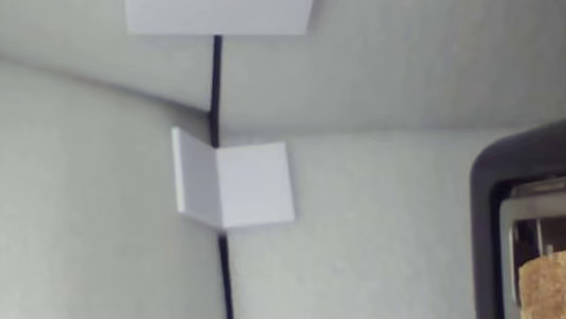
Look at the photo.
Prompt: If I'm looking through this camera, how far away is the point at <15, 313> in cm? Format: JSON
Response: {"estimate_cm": 42.4}

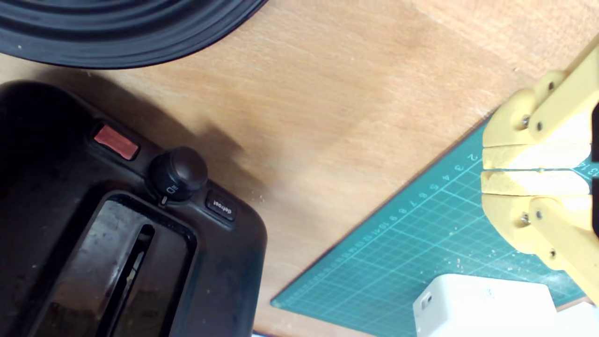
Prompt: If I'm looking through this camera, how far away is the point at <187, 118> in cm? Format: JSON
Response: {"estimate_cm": 29.2}

